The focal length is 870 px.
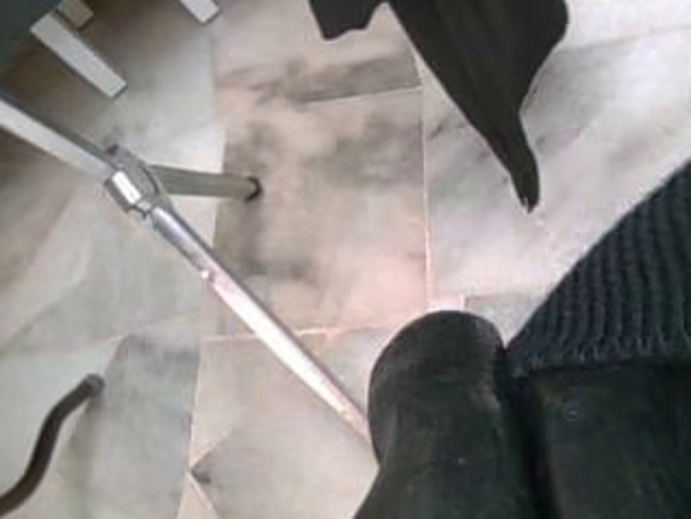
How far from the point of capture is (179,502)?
92.2 cm

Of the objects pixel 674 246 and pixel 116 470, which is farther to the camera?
pixel 116 470

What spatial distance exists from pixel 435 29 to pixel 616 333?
52.9cm

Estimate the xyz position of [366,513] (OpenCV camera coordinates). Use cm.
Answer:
(0.2, 2.0, 6.8)

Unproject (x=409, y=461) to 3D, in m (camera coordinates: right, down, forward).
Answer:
(0.005, 0.016, 0.067)

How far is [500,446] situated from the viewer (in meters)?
0.067

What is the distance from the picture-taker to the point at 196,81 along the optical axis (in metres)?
1.242

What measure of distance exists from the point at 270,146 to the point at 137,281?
23.4cm

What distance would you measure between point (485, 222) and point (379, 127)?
205mm

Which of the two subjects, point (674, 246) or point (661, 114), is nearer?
point (674, 246)

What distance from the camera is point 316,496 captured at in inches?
33.38

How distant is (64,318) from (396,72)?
0.523 meters

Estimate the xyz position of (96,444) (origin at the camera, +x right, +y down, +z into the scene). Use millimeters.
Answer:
(-280, 213, 1018)

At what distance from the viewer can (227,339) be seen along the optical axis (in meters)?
0.984

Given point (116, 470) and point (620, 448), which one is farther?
point (116, 470)

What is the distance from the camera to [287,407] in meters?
0.903

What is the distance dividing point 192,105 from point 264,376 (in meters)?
0.454

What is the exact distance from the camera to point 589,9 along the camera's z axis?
0.956 metres

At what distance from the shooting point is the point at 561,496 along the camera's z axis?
0.063 m

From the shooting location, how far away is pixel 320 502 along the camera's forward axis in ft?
2.767

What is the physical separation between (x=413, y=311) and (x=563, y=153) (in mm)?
225
